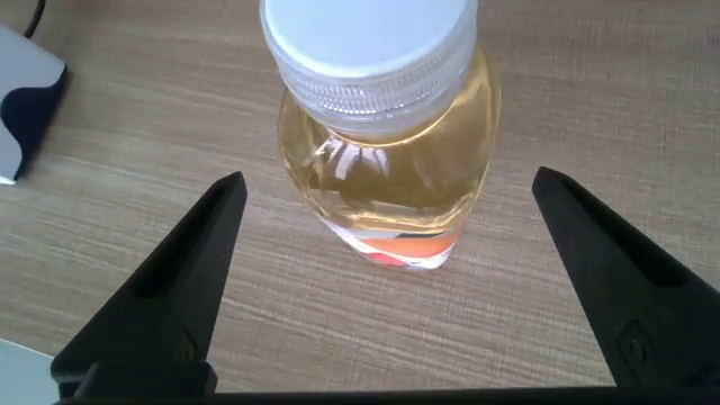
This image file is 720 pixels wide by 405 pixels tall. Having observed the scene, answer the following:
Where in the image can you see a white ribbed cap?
[368, 51]

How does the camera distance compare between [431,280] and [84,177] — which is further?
[84,177]

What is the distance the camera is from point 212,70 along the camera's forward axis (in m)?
0.290

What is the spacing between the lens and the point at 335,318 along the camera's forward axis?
0.205 meters

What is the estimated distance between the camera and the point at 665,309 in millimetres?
71

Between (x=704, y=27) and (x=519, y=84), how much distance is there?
0.112 meters

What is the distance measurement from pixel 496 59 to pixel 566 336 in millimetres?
173

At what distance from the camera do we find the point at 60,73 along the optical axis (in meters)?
0.311

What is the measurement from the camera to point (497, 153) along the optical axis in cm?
21.8

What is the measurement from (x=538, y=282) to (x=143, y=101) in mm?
312

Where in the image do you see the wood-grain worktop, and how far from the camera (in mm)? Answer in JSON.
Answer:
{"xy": [134, 179], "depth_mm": 268}

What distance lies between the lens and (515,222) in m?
0.203

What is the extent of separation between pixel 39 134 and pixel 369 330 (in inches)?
12.27

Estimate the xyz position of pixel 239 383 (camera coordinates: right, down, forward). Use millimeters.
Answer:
(-66, 102, 204)

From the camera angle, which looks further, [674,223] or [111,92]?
[111,92]

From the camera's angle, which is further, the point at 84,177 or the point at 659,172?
the point at 84,177

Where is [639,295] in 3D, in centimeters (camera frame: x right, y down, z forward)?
(6.1, 2.0, 7.7)

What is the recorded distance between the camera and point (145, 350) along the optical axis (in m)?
0.066

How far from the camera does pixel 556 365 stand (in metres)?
0.177
